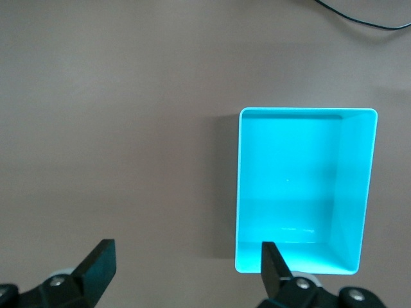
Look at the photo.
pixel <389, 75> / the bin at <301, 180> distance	283 mm.
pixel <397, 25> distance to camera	495 mm.
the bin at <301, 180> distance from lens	558 mm.
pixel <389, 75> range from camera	512 mm.
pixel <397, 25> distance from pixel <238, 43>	318 mm.
